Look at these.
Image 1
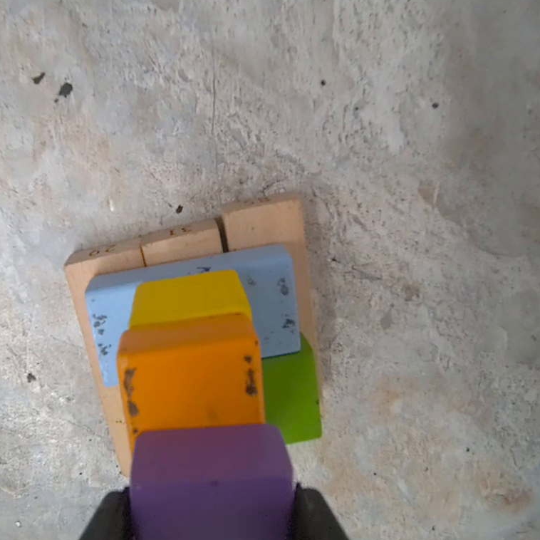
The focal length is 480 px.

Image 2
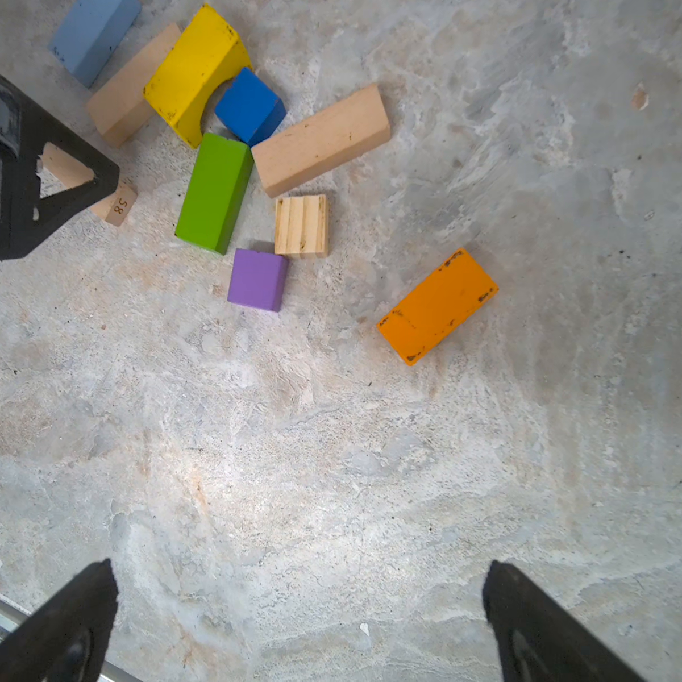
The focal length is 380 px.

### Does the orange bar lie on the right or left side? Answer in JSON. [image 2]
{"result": "right"}

